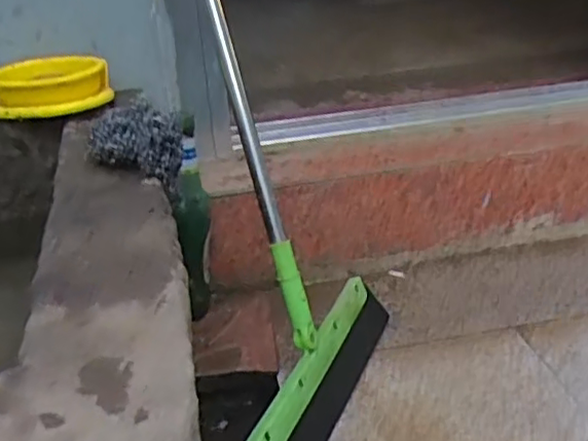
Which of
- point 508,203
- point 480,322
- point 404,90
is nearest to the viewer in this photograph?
point 480,322

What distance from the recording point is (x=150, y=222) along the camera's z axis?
0.468 meters

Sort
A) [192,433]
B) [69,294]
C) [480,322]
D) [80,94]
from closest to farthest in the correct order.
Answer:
[192,433] < [69,294] < [80,94] < [480,322]

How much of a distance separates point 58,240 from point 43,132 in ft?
0.927

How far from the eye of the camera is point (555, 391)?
716mm

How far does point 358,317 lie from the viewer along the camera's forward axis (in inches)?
30.92

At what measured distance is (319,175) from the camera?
890mm

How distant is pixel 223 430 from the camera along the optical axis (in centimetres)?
79.4

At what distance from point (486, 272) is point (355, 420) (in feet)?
1.039

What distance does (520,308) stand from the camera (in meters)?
0.842

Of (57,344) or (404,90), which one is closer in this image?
(57,344)

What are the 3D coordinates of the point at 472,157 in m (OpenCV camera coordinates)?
(0.250, -0.088, 0.936)

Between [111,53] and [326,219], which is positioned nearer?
[111,53]

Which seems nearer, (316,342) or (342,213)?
(316,342)

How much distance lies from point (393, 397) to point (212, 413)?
219 mm

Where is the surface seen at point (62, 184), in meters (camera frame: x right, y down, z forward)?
(-0.184, -0.029, 0.526)

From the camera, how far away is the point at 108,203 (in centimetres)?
49.7

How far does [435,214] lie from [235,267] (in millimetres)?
287

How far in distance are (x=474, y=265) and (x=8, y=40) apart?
652 millimetres

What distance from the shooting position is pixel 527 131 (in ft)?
3.231

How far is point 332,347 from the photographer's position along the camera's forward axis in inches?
28.28

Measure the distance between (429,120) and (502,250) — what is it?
21.5 centimetres

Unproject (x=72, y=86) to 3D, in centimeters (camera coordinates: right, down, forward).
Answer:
(-22.5, -13.6, 67.2)
